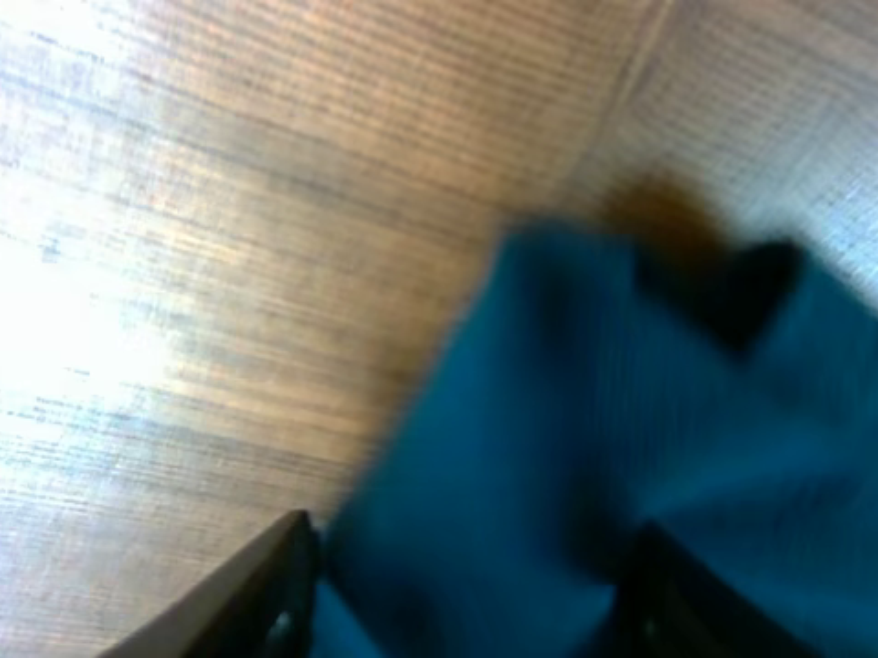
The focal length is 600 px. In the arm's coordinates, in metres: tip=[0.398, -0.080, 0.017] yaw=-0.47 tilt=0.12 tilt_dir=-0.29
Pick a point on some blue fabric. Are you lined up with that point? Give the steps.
Blue fabric: at (822, 468)
Where the gripper would land: (455, 472)
Gap right in the image ≈ 0.078 m
Gap up in the image ≈ -0.008 m
Image right, in the arm's axes = (cos(yaw), sin(yaw)) = (cos(-0.47), sin(-0.47)) = (0.892, -0.453)
Image up, in the arm's axes = (-sin(yaw), cos(yaw)) = (0.453, 0.892)
Move = gap right * image right + gap up * image up = 0.078 * (0.892, -0.453) + (-0.008) * (0.453, 0.892) = (0.066, -0.042) m
Target = tip + move = (0.398, -0.080) + (0.066, -0.042) = (0.464, -0.122) m
Distance to move = sqrt(0.066^2 + (-0.042)^2) = 0.078 m
Lined up (within 0.02 m)? 0.078 >= 0.02, so no
